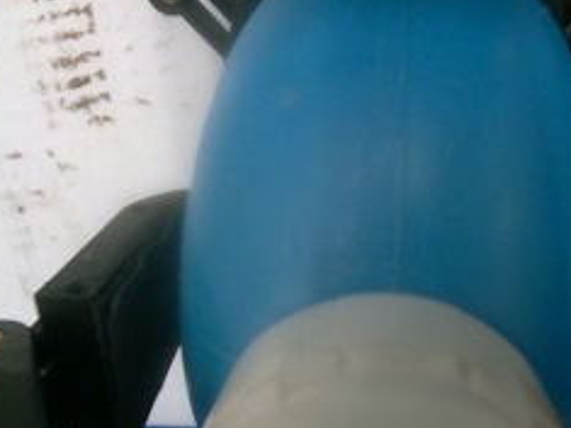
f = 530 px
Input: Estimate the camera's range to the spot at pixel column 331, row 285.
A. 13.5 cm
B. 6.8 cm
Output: B
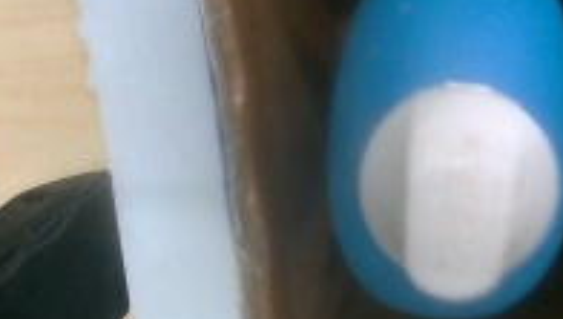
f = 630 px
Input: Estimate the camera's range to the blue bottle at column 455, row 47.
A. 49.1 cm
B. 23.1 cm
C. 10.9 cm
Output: C
